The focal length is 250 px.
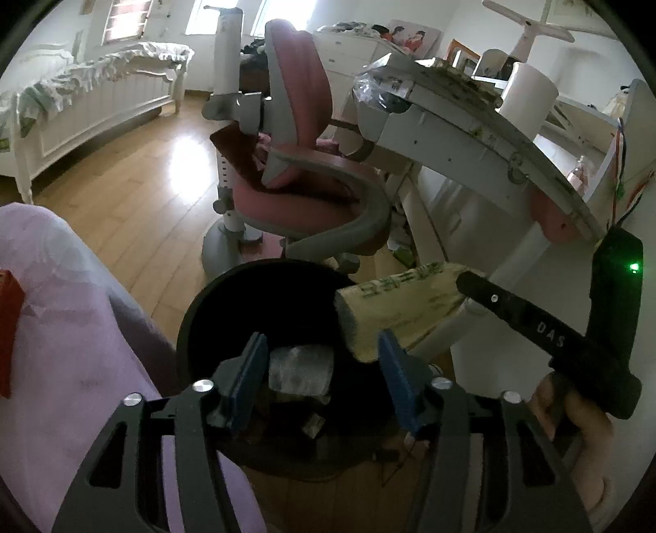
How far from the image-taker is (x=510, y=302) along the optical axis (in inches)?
6.23

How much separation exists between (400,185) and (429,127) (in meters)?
1.221

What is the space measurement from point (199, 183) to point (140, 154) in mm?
651

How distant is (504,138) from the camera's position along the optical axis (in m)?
0.246

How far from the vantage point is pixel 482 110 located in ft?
0.651

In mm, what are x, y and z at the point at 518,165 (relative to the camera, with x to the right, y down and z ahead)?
(302, -171, 280)

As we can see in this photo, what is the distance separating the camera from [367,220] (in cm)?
50.2

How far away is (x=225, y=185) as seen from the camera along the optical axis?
27.50 inches

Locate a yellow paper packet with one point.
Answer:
(394, 312)

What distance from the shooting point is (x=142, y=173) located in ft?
3.787

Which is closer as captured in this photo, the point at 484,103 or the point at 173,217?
the point at 484,103

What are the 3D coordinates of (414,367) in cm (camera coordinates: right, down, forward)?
(3.3, 3.3, 8.3)

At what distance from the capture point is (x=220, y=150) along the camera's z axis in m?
0.502

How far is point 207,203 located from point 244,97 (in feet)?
2.719

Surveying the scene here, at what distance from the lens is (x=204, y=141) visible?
5.339 feet

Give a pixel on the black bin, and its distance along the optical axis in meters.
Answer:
(197, 328), 0.273 meters

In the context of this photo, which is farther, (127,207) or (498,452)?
(127,207)

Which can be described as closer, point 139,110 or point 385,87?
point 385,87

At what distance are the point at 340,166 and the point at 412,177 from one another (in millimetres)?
1178
